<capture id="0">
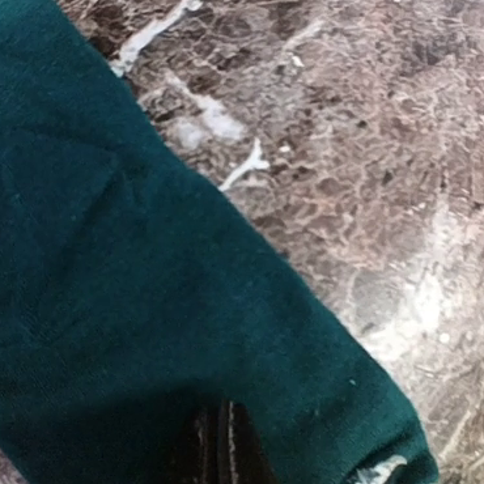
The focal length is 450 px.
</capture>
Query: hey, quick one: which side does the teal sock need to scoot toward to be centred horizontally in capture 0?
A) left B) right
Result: B)
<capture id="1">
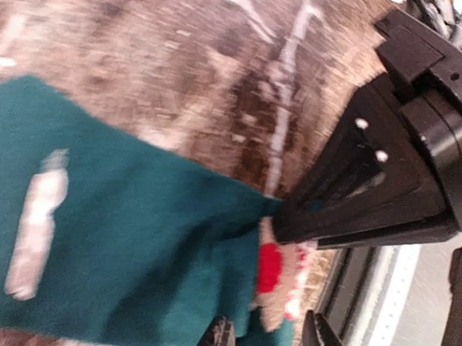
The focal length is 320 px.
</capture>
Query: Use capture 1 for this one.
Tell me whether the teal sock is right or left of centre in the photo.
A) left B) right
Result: A)
